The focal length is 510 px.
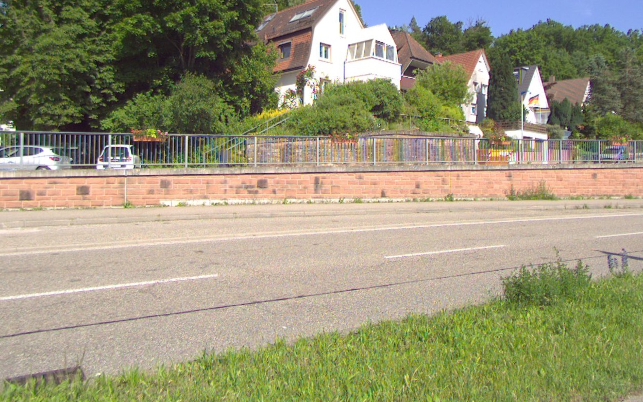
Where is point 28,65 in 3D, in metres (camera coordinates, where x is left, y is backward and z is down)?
(16.10, -26.28, -7.14)

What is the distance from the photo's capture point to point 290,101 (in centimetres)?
2896

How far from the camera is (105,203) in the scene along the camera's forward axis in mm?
14218

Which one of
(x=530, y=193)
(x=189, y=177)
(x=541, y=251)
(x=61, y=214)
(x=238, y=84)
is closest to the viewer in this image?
(x=541, y=251)

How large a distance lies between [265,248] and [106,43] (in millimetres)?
23098

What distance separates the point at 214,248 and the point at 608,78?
3049 inches

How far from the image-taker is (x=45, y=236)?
9036 mm

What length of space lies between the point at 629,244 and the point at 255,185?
33.8 feet

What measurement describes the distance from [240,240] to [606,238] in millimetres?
7340

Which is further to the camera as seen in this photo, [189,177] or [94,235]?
[189,177]

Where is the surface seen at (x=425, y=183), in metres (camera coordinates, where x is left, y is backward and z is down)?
(-3.87, -19.53, -0.67)

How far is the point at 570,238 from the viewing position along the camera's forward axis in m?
10.6

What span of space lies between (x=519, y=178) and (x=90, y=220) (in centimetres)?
1691

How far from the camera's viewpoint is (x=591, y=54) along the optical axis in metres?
73.7

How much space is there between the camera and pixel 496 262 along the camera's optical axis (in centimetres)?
808

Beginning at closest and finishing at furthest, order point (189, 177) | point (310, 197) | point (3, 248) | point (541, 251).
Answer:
point (3, 248)
point (541, 251)
point (189, 177)
point (310, 197)

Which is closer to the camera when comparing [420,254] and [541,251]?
[420,254]

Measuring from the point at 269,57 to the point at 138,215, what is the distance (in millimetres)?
20844

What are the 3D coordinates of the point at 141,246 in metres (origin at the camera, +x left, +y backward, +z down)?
(3.12, -8.63, 0.75)

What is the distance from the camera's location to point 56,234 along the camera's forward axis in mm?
9334

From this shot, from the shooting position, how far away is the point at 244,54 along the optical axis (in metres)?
30.1

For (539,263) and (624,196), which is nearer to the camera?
(539,263)

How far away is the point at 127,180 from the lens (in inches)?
571
